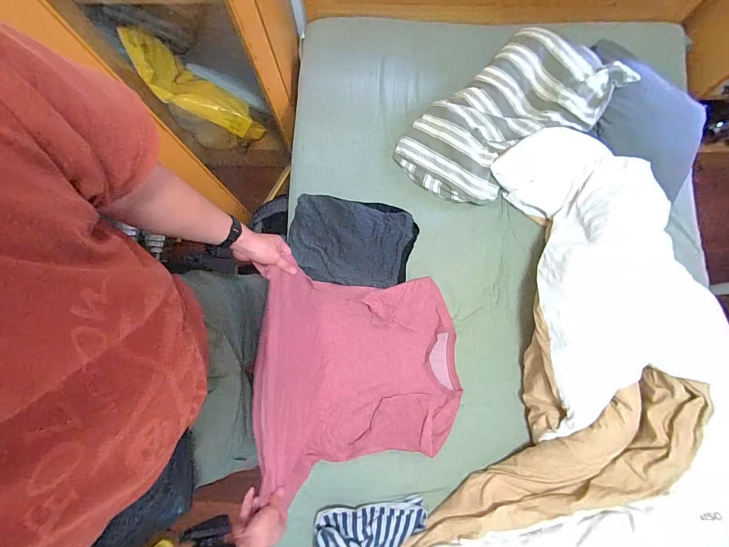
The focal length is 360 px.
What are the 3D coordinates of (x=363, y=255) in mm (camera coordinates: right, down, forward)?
(-1, -52, 1028)

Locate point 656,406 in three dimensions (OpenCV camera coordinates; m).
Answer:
(0.681, 0.311, 0.832)

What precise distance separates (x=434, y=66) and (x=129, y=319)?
1233 millimetres

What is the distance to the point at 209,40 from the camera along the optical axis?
1.249 metres

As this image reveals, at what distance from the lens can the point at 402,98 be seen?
1.196 metres

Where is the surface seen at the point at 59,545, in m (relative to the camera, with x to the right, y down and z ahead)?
(-0.213, 0.189, 0.249)

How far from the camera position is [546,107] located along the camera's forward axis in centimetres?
105.9

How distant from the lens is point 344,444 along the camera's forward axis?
3.143 feet

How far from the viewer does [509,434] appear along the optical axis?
0.988 meters

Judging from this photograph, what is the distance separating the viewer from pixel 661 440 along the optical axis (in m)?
0.802

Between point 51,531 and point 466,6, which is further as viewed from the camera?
point 466,6

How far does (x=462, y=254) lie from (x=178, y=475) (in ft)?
2.858

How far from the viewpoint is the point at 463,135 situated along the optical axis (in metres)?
1.039

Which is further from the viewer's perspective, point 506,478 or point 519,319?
point 519,319

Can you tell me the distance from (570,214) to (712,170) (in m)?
1.238

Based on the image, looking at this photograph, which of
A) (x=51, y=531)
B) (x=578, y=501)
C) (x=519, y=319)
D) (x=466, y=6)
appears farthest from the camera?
(x=466, y=6)

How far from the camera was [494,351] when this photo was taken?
3.370ft

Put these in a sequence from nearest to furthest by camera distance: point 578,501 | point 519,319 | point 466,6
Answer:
point 578,501, point 519,319, point 466,6

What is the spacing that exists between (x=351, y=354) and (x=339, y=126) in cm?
73.5

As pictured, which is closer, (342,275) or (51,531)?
(51,531)

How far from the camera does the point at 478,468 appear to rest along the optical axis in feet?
3.172

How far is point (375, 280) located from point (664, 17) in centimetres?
134.1

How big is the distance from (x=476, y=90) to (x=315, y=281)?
74.8cm
